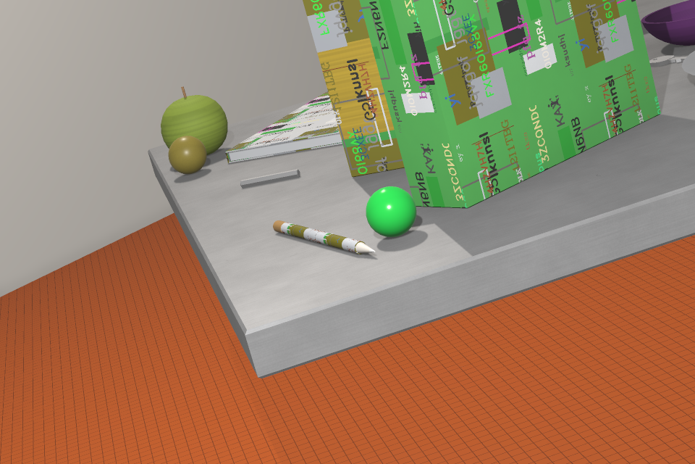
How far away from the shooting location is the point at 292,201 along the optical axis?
114.2cm

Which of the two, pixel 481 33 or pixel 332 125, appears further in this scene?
pixel 332 125

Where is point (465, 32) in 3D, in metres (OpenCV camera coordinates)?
(0.076, -0.128, 0.973)

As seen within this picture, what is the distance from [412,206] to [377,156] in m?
0.205

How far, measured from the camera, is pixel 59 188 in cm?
445.6

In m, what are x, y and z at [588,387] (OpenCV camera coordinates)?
(0.398, 0.257, 2.514)

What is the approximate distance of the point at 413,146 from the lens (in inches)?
39.34

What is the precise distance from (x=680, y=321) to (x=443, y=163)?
1797mm

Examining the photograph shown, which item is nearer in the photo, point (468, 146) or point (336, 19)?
point (468, 146)

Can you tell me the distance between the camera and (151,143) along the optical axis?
15.446ft

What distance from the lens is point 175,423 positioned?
289.1cm

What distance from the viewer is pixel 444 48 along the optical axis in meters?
0.963

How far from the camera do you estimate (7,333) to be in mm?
3892

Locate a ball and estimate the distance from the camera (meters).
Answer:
[391,212], 0.944 meters

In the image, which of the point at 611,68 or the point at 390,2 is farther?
the point at 611,68

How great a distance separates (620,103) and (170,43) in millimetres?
3817

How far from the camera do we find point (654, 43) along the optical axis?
1356 millimetres

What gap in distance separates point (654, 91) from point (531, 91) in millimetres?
121
